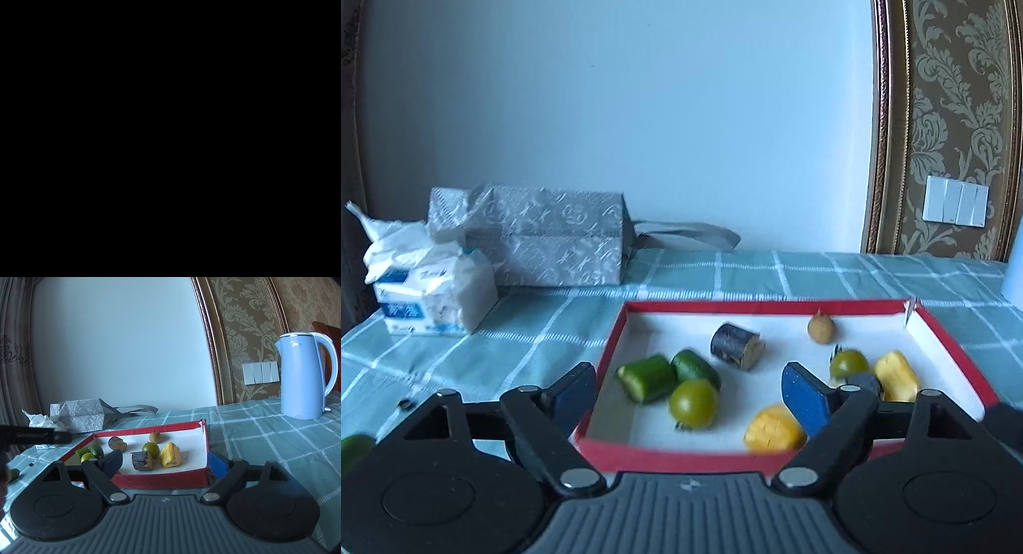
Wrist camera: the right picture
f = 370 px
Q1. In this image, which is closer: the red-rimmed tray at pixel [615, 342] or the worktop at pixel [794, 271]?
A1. the red-rimmed tray

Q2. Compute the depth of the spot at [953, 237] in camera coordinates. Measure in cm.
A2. about 63.0 centimetres

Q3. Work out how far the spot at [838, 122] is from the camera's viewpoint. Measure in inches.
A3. about 25.4 inches

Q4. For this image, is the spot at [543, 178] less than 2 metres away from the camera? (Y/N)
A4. Y

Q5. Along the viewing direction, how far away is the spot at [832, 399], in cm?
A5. about 9.6 centimetres

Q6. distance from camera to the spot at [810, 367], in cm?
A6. about 31.8 centimetres

